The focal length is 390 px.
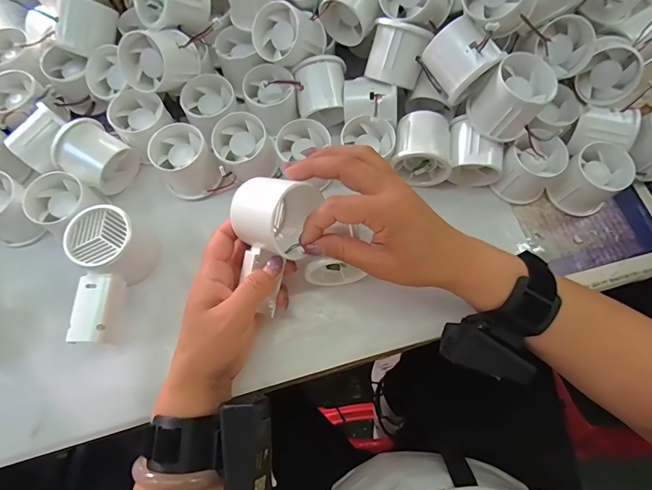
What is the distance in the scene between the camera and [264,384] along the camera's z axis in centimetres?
33.5

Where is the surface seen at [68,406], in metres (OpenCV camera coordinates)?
(-0.213, 0.133, 0.324)

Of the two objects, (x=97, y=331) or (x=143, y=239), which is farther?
(x=143, y=239)

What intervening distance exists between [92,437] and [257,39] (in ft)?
1.236

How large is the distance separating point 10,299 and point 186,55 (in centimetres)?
27.4

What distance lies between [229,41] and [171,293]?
0.877ft

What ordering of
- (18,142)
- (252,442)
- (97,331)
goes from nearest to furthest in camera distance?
1. (252,442)
2. (97,331)
3. (18,142)

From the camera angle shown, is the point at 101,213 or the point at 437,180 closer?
the point at 101,213

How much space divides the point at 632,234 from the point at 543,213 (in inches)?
3.38

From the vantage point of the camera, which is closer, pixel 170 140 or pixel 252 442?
pixel 252 442

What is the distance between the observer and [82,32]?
37.7cm

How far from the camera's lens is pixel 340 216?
277mm

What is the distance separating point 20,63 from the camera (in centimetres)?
39.8

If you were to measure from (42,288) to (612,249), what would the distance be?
53.4 centimetres

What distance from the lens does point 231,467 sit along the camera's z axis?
0.269 m

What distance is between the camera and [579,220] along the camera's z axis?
390mm

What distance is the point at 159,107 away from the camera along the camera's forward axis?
15.02 inches

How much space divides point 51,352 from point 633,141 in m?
0.556

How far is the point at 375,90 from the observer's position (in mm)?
373

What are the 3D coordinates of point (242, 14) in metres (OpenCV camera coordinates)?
(-0.082, -0.226, 0.385)

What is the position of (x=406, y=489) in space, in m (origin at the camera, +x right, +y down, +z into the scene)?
(0.074, 0.224, 0.359)

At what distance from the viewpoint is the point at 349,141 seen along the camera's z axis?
15.07 inches

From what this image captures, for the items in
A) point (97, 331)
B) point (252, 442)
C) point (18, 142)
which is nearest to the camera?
point (252, 442)
